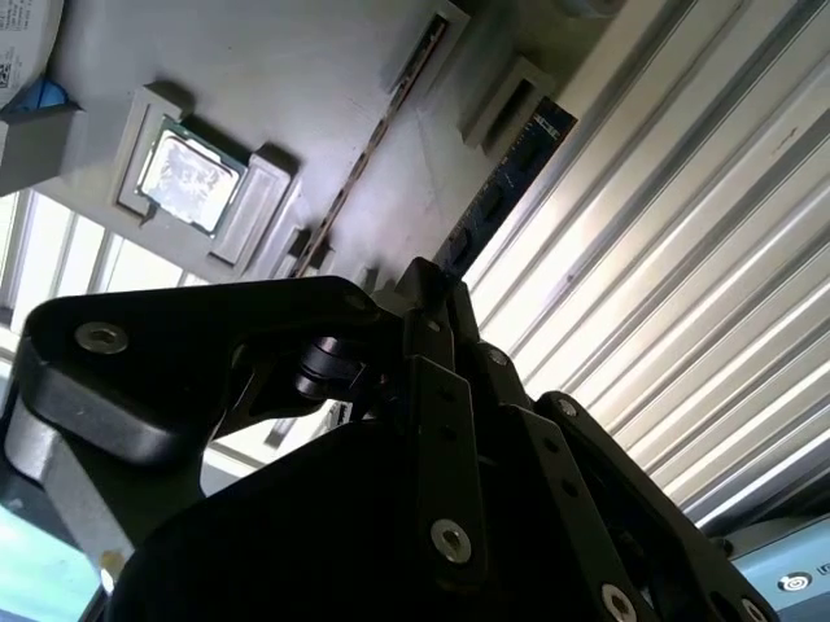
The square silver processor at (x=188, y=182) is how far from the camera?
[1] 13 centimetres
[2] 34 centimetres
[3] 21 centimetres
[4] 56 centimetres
3
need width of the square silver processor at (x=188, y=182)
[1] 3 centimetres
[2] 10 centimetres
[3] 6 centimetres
1
